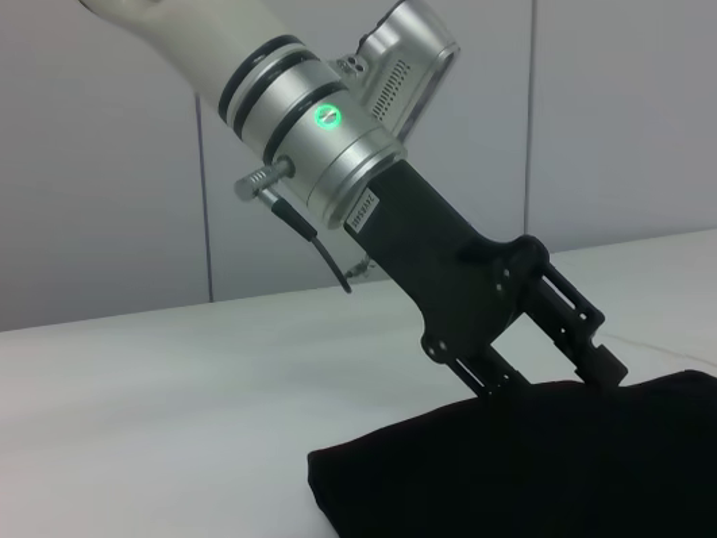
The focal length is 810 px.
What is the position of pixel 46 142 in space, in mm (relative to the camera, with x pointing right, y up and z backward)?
(-310, 125, -818)

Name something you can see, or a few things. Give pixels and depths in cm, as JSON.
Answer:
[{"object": "shirt", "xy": [582, 506], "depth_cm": 37.8}]

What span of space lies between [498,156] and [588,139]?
0.412 ft

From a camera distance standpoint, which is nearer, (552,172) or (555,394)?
(555,394)

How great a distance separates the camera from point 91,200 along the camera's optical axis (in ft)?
2.770

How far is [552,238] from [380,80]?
0.652m

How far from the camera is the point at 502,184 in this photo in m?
1.007

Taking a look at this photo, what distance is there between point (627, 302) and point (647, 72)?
406mm

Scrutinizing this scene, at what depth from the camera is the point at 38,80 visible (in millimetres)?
805

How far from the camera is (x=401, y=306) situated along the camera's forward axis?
77.5 cm

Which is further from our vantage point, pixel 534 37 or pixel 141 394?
pixel 534 37

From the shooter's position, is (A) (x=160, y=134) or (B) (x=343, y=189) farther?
(A) (x=160, y=134)

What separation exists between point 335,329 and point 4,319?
362mm

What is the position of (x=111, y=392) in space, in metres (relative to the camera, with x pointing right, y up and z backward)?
(-0.169, -0.084, -0.556)

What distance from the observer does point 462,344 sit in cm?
39.3

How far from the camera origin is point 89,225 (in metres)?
0.848

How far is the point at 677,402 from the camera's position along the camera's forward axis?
1.627 feet

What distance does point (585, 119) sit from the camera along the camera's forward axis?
3.373ft
